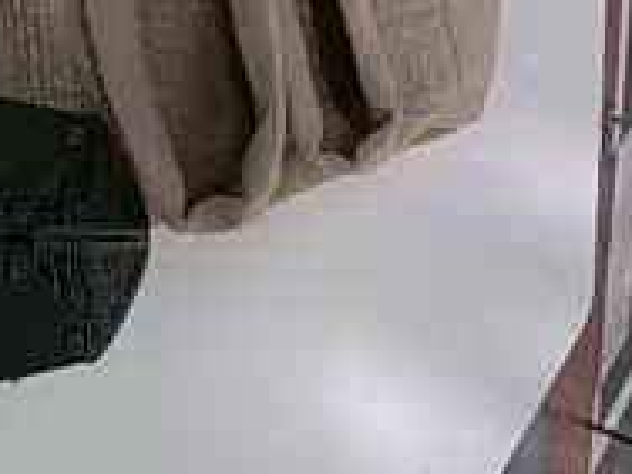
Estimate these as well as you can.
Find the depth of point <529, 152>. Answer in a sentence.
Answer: Looking through the camera, point <529, 152> is about 51.1 centimeters away.
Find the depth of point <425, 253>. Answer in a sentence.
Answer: Looking through the camera, point <425, 253> is about 44.3 centimeters away.
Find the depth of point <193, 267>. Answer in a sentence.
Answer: Looking through the camera, point <193, 267> is about 30.2 centimeters away.
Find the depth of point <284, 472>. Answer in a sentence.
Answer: Looking through the camera, point <284, 472> is about 40.2 centimeters away.
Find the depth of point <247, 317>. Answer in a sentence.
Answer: Looking through the camera, point <247, 317> is about 33.6 centimeters away.
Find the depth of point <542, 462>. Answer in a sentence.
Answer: Looking through the camera, point <542, 462> is about 440.8 centimeters away.
